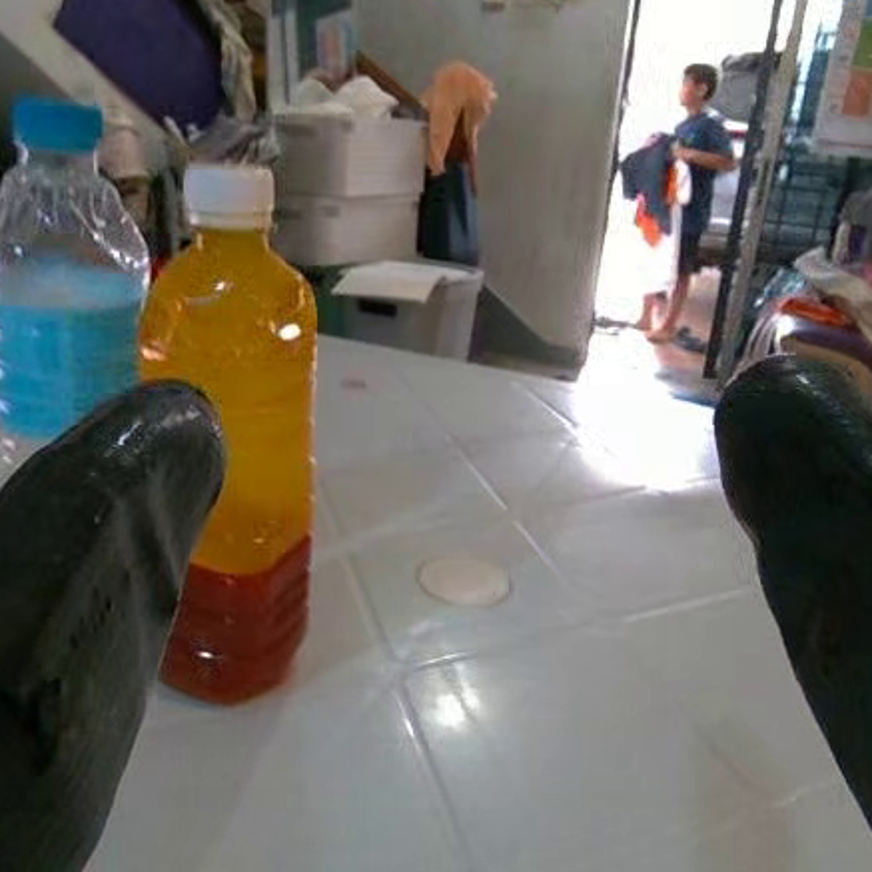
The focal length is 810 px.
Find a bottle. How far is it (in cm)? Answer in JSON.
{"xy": [228, 318], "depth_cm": 26.1}
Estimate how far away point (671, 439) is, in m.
0.633
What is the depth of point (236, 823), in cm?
25.6
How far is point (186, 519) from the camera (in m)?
0.089
